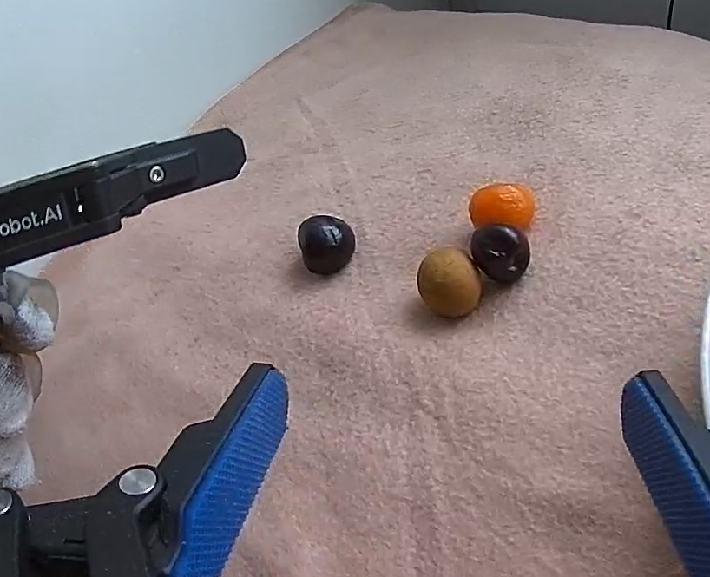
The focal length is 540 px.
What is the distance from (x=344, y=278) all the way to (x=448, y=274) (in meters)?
0.059

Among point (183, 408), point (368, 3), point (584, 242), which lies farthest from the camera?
point (368, 3)

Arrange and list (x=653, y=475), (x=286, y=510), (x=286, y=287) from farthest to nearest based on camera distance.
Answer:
1. (x=286, y=287)
2. (x=286, y=510)
3. (x=653, y=475)

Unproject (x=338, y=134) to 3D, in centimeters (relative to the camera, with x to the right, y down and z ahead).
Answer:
(-1.1, -9.4, 32.0)

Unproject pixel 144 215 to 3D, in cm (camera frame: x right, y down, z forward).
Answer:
(-14.5, -4.6, 34.2)

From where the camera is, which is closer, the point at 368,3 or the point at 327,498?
the point at 327,498

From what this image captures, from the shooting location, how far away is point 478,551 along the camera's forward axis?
147 millimetres

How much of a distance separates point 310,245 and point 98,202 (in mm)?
124

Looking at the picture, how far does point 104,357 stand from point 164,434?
0.073m

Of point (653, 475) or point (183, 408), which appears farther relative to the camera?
point (183, 408)

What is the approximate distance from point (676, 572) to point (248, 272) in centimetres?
22.6

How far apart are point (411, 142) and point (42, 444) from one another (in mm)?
266

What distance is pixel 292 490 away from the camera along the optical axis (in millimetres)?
184

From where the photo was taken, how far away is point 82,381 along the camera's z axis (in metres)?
0.263

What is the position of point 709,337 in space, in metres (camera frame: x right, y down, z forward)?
(0.098, 0.016, 0.126)

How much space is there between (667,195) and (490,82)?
0.459 feet

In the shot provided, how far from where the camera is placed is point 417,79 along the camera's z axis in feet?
1.078

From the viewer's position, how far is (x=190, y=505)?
0.075m

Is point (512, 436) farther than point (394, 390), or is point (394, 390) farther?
point (394, 390)

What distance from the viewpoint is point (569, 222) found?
0.701 feet

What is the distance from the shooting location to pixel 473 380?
186 millimetres

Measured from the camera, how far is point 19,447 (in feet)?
0.558

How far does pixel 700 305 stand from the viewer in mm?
167
